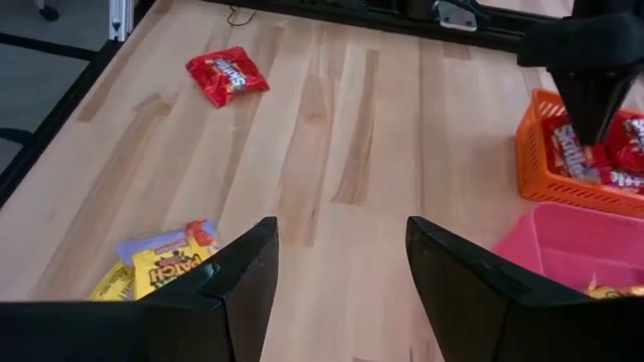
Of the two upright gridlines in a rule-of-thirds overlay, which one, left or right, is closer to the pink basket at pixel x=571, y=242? right
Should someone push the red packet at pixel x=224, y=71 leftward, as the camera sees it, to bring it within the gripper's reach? no
